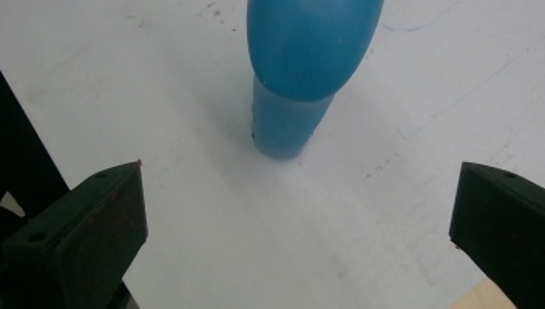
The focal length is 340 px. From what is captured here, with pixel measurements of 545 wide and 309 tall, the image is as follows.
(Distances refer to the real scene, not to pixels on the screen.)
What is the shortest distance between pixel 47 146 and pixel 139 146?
0.078m

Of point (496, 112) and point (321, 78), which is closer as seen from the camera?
point (321, 78)

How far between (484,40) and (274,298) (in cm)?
29.2

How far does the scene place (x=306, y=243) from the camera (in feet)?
0.873

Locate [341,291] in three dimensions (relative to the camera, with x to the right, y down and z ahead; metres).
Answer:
(0.054, 0.106, 0.259)

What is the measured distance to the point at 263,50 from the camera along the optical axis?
12.9 cm

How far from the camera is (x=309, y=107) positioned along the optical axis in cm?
15.8

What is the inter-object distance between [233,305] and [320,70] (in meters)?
0.200

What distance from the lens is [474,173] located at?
0.087 m

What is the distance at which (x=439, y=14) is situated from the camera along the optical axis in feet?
1.021

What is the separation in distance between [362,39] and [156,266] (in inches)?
8.79

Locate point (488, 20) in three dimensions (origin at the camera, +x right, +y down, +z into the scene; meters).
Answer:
(0.200, -0.124, 0.312)

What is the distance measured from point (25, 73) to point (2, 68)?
0.83 inches

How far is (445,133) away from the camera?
11.35 inches

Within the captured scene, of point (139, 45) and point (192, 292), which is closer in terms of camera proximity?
point (192, 292)

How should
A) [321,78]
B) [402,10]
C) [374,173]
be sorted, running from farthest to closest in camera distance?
[402,10]
[374,173]
[321,78]

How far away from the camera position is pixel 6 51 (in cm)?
29.0

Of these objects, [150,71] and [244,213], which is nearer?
[244,213]

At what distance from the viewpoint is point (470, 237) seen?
0.295 ft

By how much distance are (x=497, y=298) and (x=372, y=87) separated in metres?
0.195

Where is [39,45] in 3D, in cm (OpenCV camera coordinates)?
(-20.7, -9.7, 29.2)

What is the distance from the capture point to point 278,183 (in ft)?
0.903

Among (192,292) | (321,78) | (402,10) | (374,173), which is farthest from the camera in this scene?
(402,10)
